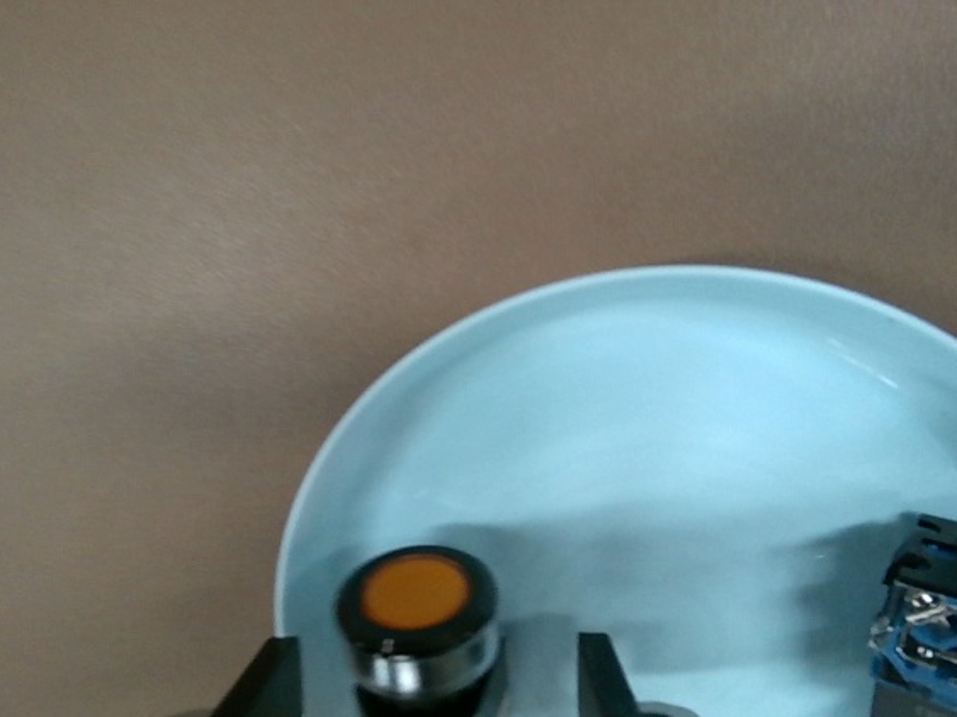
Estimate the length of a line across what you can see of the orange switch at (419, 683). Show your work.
Physical span ≈ 3.5 cm
Edges: (357, 691), (505, 674)
Apparent span = √((505 - 357)² + (691 - 674)²) = 149 px
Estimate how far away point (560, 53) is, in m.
0.134
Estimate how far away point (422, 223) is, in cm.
14.9
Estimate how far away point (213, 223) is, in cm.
15.9
